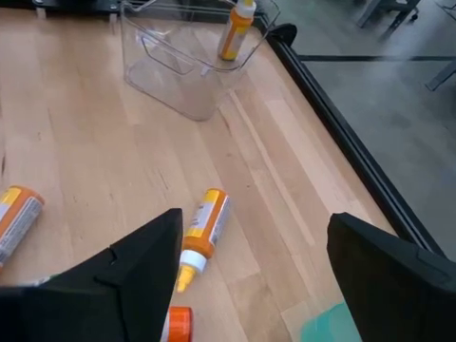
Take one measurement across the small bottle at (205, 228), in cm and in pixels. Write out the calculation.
Real size ≈ 12.0 cm
Edge pixels: (179, 292), (221, 190)
Apparent size = √((221 - 179)² + (292 - 190)²) = 110 px
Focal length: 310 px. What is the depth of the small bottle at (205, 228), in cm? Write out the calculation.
Depth = focal length × real size / apparent size = 310 × 12.0 / 110 = 33.8 cm
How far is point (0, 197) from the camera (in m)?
0.315
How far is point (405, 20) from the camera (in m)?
3.539
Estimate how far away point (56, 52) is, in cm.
45.1
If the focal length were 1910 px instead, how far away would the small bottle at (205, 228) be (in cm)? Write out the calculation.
Depth = focal length × real size / apparent size = 1910 × 12.0 / 110 = 208.4 cm
